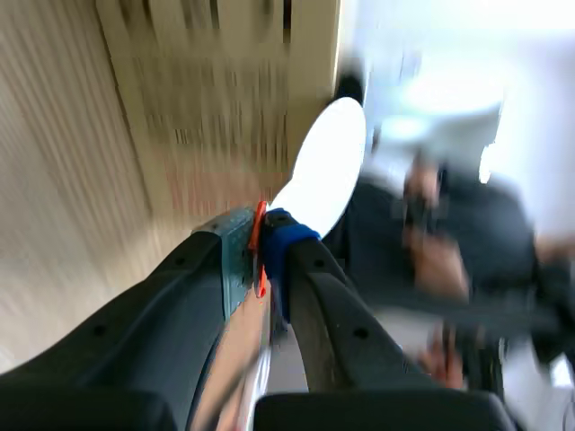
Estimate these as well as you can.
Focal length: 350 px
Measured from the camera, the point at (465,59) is 234 cm away.
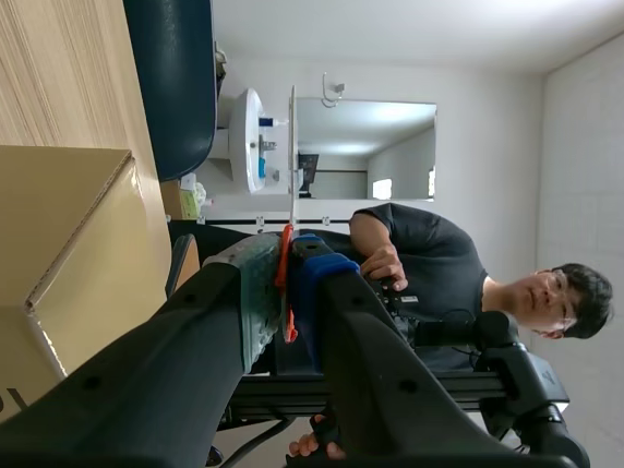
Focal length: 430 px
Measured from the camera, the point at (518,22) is 196 cm away.
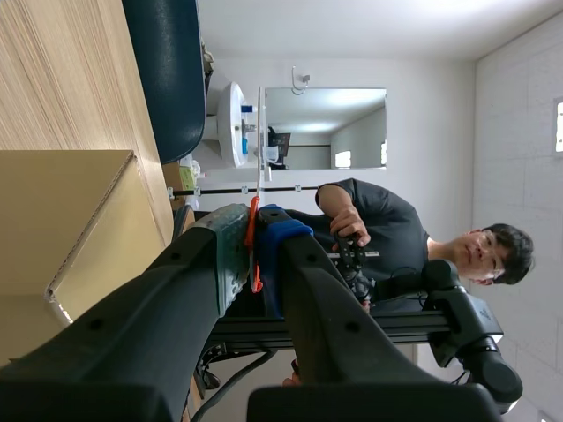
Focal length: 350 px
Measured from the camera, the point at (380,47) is 230 cm away.
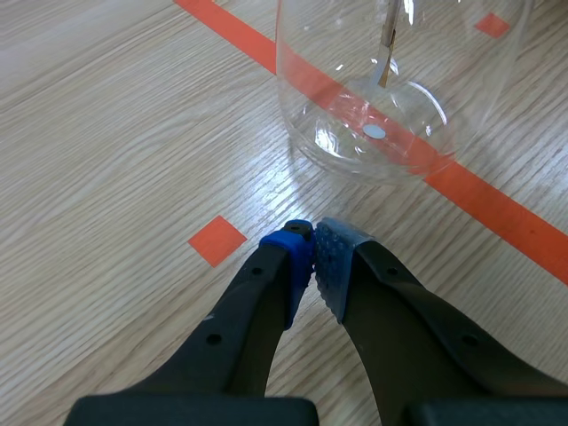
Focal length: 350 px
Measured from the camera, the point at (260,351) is 8 cm away.
